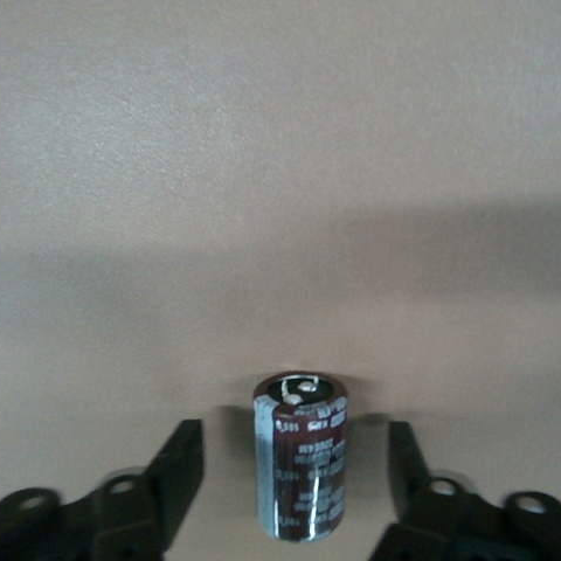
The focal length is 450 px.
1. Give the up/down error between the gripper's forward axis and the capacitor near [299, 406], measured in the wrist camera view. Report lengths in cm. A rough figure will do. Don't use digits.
Three centimetres up.
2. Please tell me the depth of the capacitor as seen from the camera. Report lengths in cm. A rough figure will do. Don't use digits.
Fourteen centimetres.
